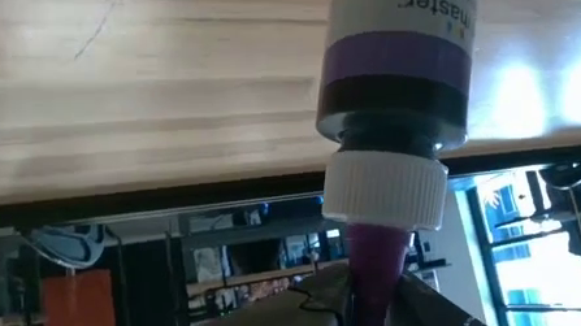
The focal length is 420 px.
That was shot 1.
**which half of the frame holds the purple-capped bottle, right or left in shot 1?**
right

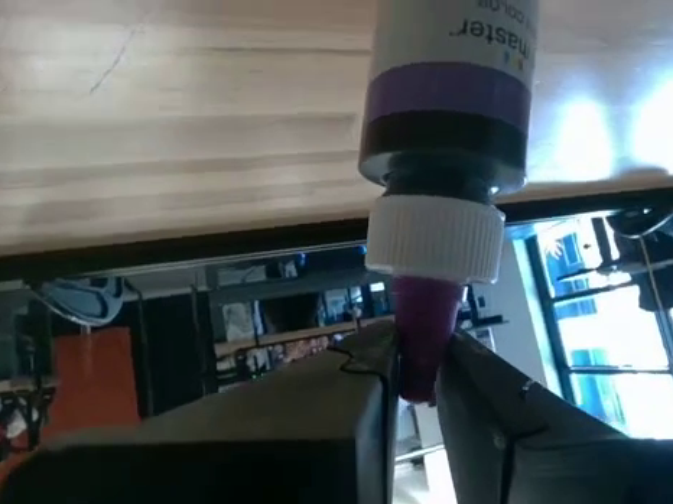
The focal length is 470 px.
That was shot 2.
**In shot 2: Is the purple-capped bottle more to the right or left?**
right

